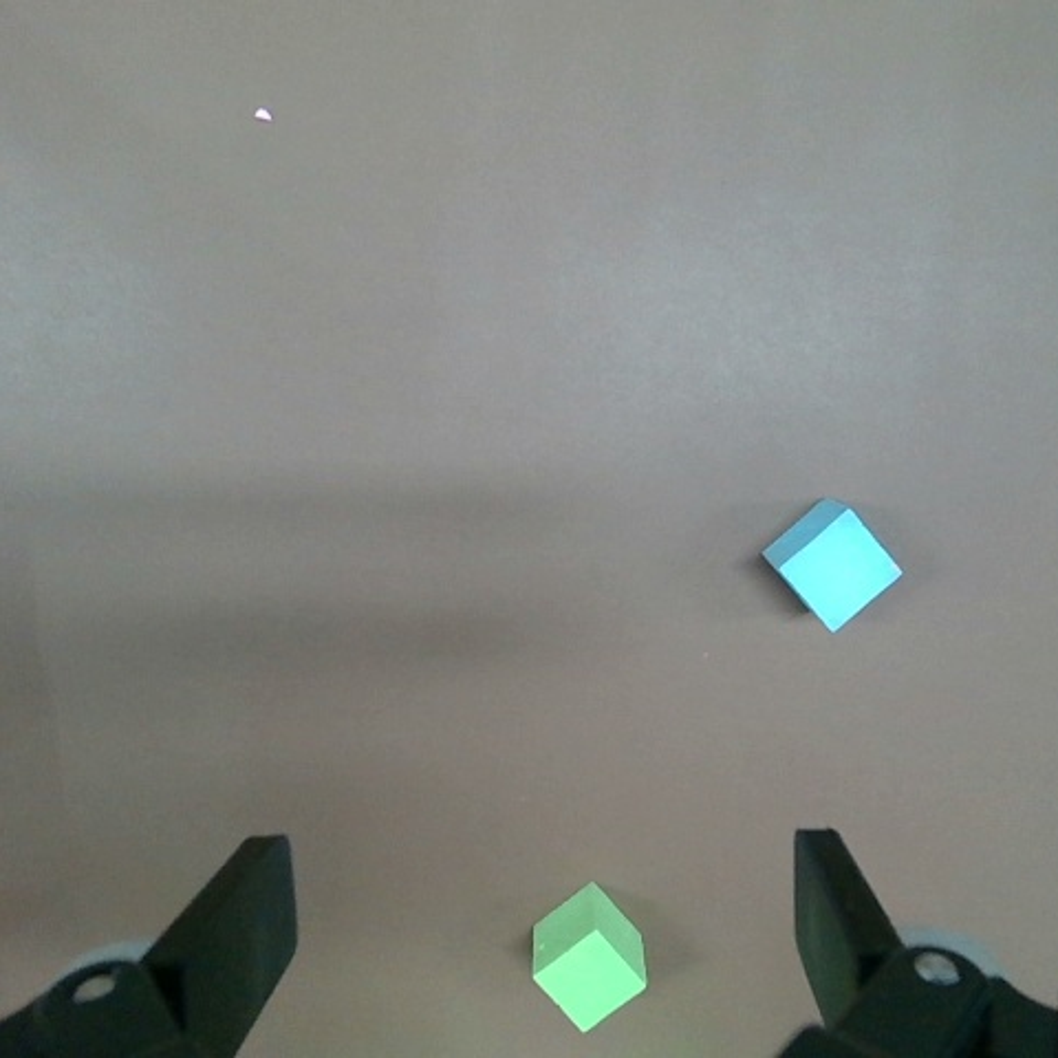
gripper aperture needed for the loose light blue block at (836, 563)? Use centimetres.
6.3
Give your best guess for how wide the green cube at (587, 955) is. Use centimetres.
8.4
Depth of the loose light blue block at (836, 563) from the viewer? Use centimetres.
55.5
Report the depth value at the green cube at (587, 955). Use centimetres.
60.0
